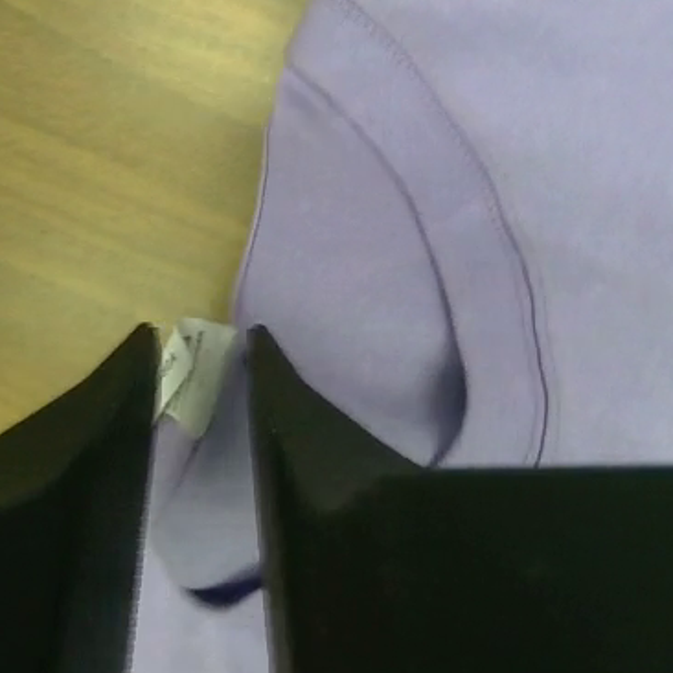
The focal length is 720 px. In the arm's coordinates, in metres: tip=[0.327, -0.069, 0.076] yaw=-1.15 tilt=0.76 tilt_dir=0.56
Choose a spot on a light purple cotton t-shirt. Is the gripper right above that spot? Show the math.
Light purple cotton t-shirt: at (532, 243)
Going straight down, the gripper lands at: (238, 280)
Error right in the picture: about 0.083 m
Error up in the picture: about 0.011 m
Picture right, in the arm's axes = (cos(yaw), sin(yaw)) = (cos(-1.15), sin(-1.15)) = (0.408, -0.913)
Picture up, in the arm's axes = (-sin(yaw), cos(yaw)) = (0.913, 0.408)
Move = error right * picture right + error up * picture up = 0.083 * (0.408, -0.913) + 0.011 * (0.913, 0.408) = (0.044, -0.071) m
New position = tip + move = (0.327, -0.069) + (0.044, -0.071) = (0.371, -0.140) m
Length of the move = sqrt(0.044^2 + (-0.071)^2) = 0.084 m
Lined up (within 0.02 m)? 0.084 >= 0.02, so no
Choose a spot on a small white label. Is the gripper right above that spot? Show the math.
Small white label: at (206, 337)
Going straight down, the gripper lands at: (238, 280)
Error right in the picture: about -0.007 m
Error up in the picture: about -0.014 m
Picture right, in the arm's axes = (cos(yaw), sin(yaw)) = (cos(-1.15), sin(-1.15)) = (0.408, -0.913)
Picture up, in the arm's axes = (-sin(yaw), cos(yaw)) = (0.913, 0.408)
Move = error right * picture right + error up * picture up = -0.007 * (0.408, -0.913) + (-0.014) * (0.913, 0.408) = (-0.016, 0.001) m
New position = tip + move = (0.327, -0.069) + (-0.016, 0.001) = (0.311, -0.068) m
Length of the move = sqrt((-0.016)^2 + 0.001^2) = 0.016 m
Lined up (within 0.02 m)? 0.016 < 0.02, so yes
